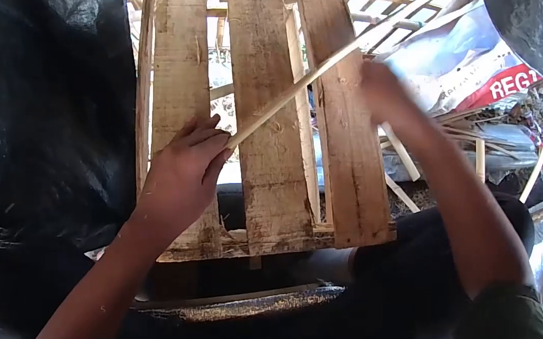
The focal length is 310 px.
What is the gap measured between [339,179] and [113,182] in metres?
0.531

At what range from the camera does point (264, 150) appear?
1.327 ft

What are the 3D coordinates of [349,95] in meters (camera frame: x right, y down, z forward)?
(0.116, -0.108, 0.439)

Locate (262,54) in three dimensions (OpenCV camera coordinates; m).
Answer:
(-0.011, -0.164, 0.424)

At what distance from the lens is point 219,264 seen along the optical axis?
2.392ft

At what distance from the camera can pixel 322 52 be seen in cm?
43.9

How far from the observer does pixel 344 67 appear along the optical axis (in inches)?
17.65

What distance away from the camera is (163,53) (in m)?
0.387

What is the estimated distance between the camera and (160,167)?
30.7cm

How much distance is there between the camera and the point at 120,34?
475mm

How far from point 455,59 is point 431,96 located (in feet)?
0.548

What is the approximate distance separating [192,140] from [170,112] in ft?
0.254

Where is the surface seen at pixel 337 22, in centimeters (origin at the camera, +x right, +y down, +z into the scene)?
(11.3, -23.8, 46.2)

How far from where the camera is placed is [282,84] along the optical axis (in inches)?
16.63

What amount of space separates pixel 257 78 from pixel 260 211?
18.1cm

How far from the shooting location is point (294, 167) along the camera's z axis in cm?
40.8
